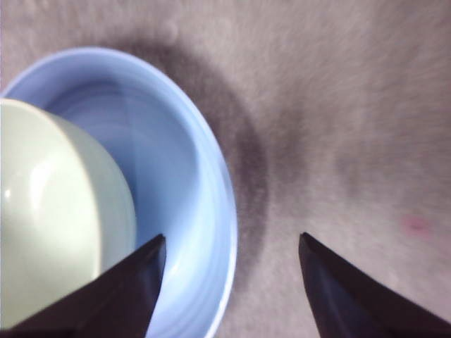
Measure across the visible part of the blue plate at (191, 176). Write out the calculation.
Actual size ~ 17.5 cm
Opposite edges: (69, 50), (224, 310)
Size in pixels = sqrt((224 - 69)**2 + (310 - 50)**2) = 303 px
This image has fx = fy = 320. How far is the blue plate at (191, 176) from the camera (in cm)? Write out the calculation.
Distance from the camera = focal length * actual size / size in pixels = 320 * 17.5 / 303 = 18.5 cm
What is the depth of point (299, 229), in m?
0.167
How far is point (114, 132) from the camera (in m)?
0.212
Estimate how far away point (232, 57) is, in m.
0.183
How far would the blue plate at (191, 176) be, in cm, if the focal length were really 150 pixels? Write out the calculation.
Distance from the camera = focal length * actual size / size in pixels = 150 * 17.5 / 303 = 8.7 cm
